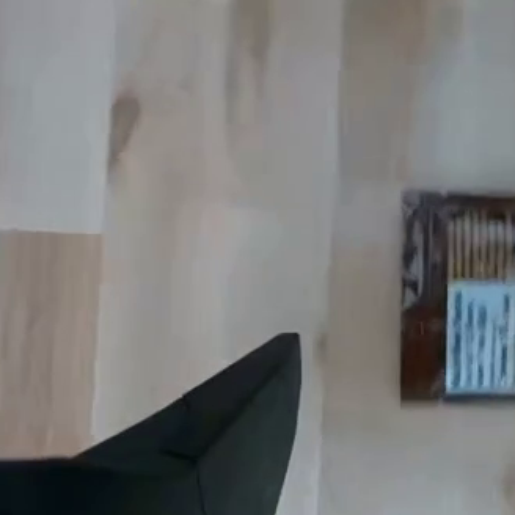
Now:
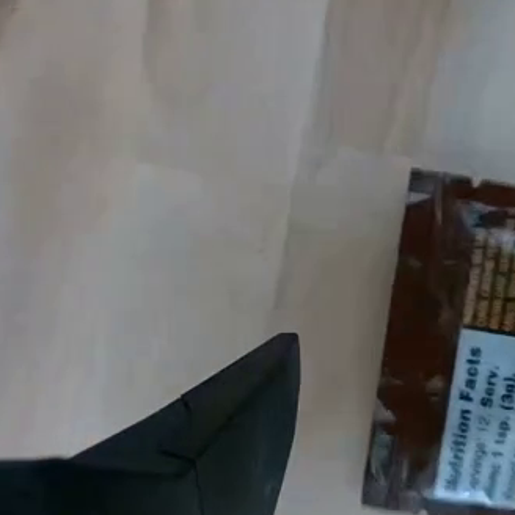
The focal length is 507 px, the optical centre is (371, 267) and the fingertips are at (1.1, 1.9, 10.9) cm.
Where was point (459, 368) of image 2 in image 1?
[450, 307]
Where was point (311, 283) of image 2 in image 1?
[348, 272]
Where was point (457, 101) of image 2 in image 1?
[426, 144]
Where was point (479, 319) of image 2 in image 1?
[458, 274]
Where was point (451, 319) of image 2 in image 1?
[440, 278]
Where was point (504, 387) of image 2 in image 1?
[479, 314]
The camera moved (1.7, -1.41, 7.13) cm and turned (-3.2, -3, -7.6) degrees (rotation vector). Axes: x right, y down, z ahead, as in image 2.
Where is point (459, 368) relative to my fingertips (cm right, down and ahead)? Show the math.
Same point in image 1: (450, 307)
Lens distortion: small
Without the rotation = (450, 307) rotated by (3.2, 3, 7.6) degrees = (473, 291)
Disparity in y = 291 − 368 = -77 px
Pixels from centre = 291 − 267 = 24 px
Depth = (focal length × move down − pixels from centre × move ahead) / disparity = (507 × (-1.41) − 24 × 7.13) / (-77) = (-714.87 − 171.12) / (-77) = -885.99 / (-77) = 11.5 cm
Right of the camera = (x − centre x) × depth / focal length = (459 − 371) × 11.5 / 507 = 2.0 cm
Down from the camera = (y − centre y) × depth / focal length = (368 − 267) × 11.5 / 507 = 2.3 cm
Offset = (right, down, depth) − fingertips = (2.0, 2.3, 11.5) − (1.1, 1.9, 10.9) = (0.9, 0.4, 0.6) cm
Would the fingertips close on that exact spot? yes
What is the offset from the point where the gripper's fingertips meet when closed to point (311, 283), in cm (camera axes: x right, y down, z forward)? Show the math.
Same point in image 1: (348, 272)
Lens distortion: small
Without the rotation = (348, 272) rotated by (3.2, 3, 7.6) degrees = (376, 242)
Disparity in x = 376 − 311 = 65 px
Pixels from centre = 376 − 371 = 5 px
Depth = (focal length × move right − pixels from centre × move ahead) / disparity = (507 × 1.7 − 5 × 7.13) / 65 = (861.9 − 35.65) / 65 = 826.25 / 65 = 12.7 cm
Right of the camera = (x − centre x) × depth / focal length = (311 − 371) × 12.7 / 507 = -1.5 cm
Down from the camera = (y − centre y) × depth / focal length = (283 − 267) × 12.7 / 507 = 0.4 cm
Offset = (right, down, depth) − fingertips = (-1.5, 0.4, 12.7) − (1.1, 1.9, 10.9) = (-2.6, -1.5, 1.8) cm
Would the fingertips close on that exact spot? no
